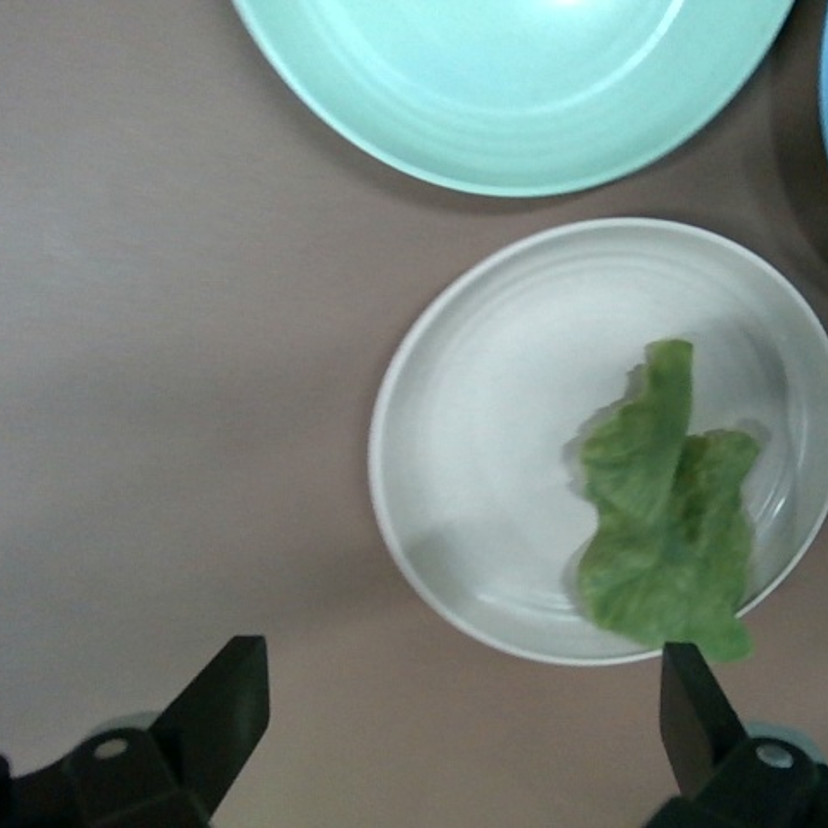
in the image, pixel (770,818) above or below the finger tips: below
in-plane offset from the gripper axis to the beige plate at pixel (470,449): left 0.6 centimetres / up 3.9 centimetres
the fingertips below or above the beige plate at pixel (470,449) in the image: below
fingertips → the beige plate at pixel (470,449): 13.6 centimetres
